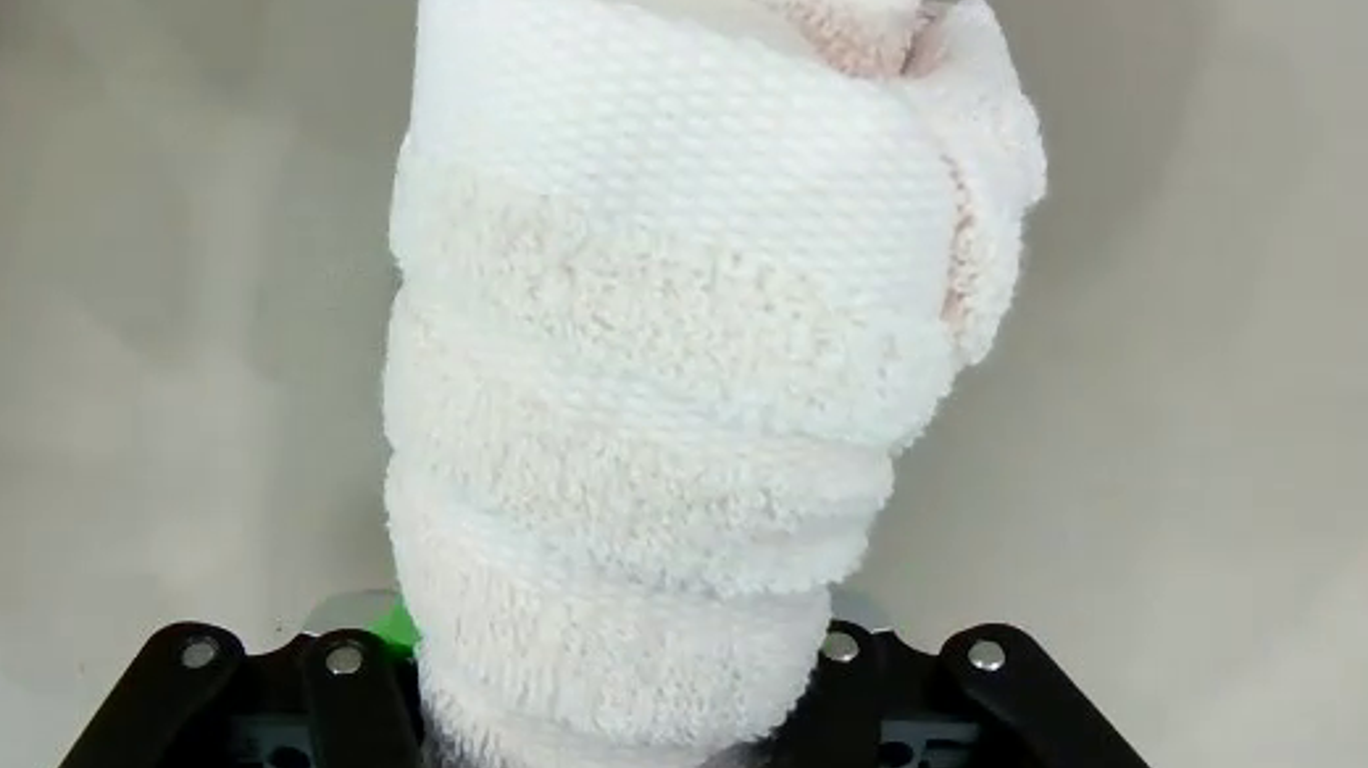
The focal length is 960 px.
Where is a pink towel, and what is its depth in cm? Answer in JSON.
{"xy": [674, 387], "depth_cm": 8.1}
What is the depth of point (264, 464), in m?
0.17
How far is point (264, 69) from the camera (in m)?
0.15
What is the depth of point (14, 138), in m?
0.16
